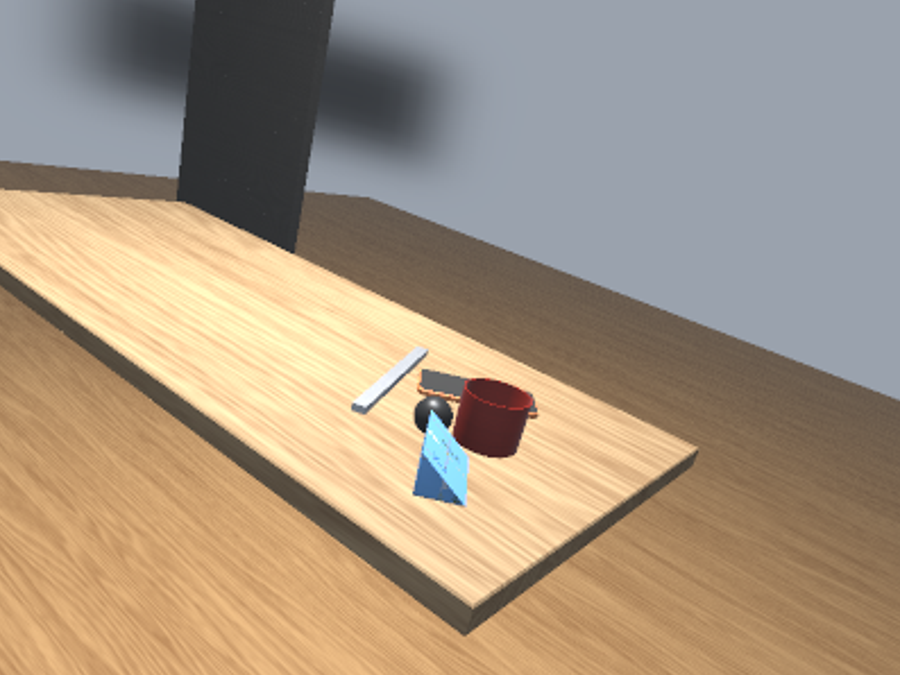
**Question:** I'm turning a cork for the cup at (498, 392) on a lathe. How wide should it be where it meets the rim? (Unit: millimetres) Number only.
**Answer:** 73

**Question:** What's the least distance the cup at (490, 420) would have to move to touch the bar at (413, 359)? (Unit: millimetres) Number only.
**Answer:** 93

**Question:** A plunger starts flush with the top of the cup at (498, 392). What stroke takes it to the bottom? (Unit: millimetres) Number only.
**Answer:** 58

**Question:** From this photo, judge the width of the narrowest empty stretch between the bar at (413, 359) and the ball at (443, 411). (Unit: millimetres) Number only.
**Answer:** 52

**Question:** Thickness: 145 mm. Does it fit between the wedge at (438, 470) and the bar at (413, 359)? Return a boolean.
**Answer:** False

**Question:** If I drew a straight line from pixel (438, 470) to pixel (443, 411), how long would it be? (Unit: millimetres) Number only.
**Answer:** 115

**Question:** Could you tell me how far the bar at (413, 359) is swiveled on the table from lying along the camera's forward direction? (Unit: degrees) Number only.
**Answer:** 10

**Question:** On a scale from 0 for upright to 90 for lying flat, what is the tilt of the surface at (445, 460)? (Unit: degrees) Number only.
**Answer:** 48

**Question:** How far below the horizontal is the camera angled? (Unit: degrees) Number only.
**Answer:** 17

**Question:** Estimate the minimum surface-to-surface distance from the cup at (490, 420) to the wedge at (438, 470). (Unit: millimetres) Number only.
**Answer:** 14

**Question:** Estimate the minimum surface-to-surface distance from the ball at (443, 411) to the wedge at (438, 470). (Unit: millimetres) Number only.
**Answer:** 13

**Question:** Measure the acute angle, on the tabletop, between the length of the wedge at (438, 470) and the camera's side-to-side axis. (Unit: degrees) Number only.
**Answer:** 87

